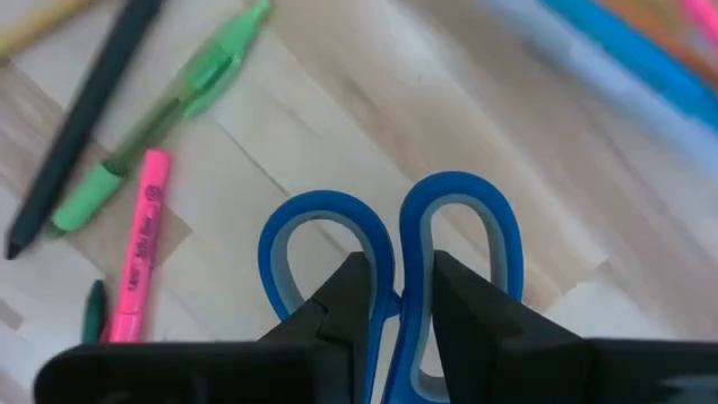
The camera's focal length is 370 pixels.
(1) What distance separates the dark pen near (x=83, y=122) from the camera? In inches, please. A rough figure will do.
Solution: roughly 6 inches
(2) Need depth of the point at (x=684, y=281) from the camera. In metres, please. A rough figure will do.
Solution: roughly 0.18 metres
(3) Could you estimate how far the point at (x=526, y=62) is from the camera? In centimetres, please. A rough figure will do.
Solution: roughly 16 centimetres
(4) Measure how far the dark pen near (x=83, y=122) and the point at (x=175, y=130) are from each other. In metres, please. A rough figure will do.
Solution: roughly 0.04 metres
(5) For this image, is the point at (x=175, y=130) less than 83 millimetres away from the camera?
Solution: no
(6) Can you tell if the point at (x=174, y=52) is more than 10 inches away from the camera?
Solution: no
